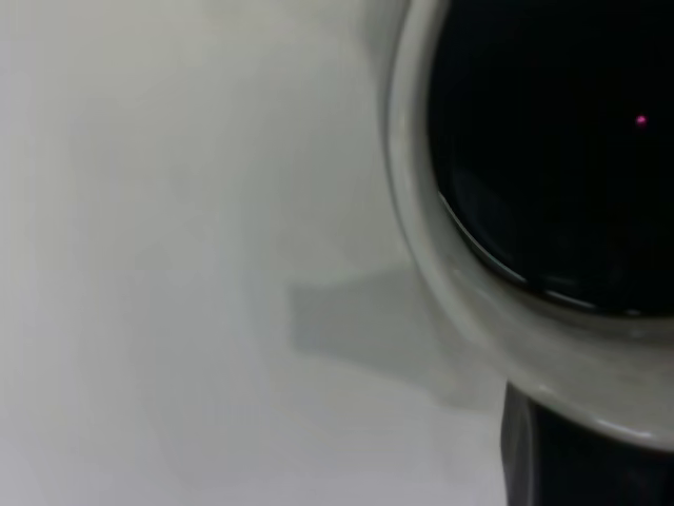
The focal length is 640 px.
- Distance of the surface at column 289, row 31 from the lens? Reply in plain English.
- Approximately 16.9 cm.
- Distance of the surface at column 133, row 181 from the lens? Reply in plain English.
- Approximately 19.0 cm.
- Distance of the surface at column 390, row 354 from the lens? Reply in plain English.
- Approximately 19.6 cm.
